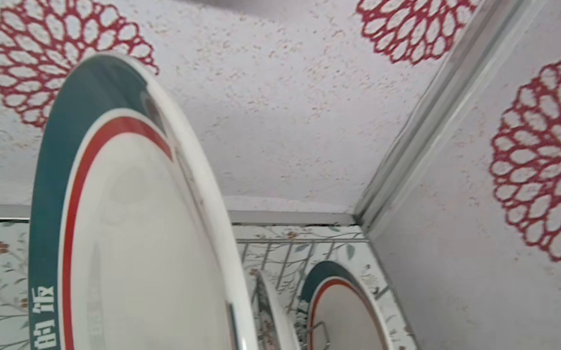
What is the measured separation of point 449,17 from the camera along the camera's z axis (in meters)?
0.519

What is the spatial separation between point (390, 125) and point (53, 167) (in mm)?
506

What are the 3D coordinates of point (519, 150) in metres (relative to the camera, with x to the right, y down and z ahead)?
(0.280, -0.027, 0.500)

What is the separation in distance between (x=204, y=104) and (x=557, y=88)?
0.397m

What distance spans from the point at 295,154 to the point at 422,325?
0.305m

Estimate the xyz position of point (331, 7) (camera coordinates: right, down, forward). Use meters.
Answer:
(0.055, -0.175, 0.467)

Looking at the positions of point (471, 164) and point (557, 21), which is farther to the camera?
point (471, 164)

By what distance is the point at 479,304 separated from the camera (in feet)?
1.757

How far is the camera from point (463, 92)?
0.558m

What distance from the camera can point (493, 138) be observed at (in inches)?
20.92

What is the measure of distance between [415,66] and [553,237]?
24.9 cm

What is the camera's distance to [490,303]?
20.58 inches

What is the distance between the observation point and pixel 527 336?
0.479 metres

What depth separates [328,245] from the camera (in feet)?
2.035

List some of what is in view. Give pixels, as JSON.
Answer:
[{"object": "teal-rimmed plate", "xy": [145, 311]}]

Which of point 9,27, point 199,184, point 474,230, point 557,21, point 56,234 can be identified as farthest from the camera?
point 474,230

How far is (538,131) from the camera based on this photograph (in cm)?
48.3

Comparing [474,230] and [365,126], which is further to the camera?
[365,126]
